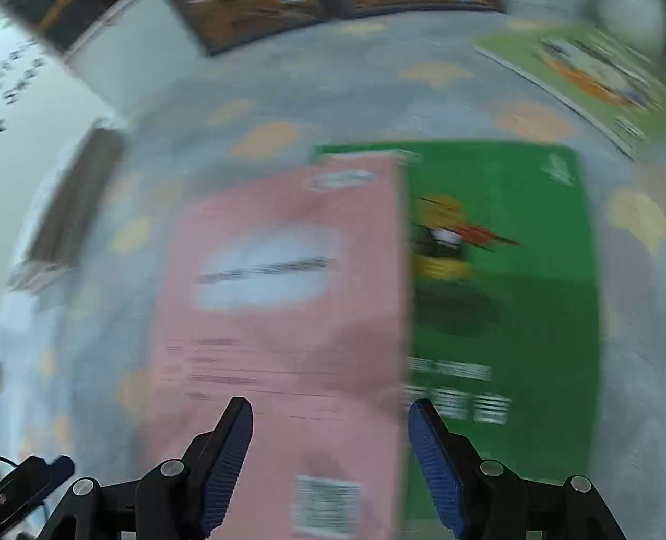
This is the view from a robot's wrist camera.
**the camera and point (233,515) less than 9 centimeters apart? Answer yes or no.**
no

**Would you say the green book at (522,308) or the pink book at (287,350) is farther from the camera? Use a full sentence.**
Out of the green book at (522,308) and the pink book at (287,350), the one further from the camera is the pink book.

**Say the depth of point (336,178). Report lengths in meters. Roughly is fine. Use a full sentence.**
Point (336,178) appears at a camera distance of 0.19 meters.

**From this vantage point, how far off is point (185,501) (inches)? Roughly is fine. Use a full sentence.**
Relative to the camera, point (185,501) sits at a depth of 2 inches.

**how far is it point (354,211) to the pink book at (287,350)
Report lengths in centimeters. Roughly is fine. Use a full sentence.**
The real-world distance between point (354,211) and the pink book at (287,350) is approximately 8 centimeters.

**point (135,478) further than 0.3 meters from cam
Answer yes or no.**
no

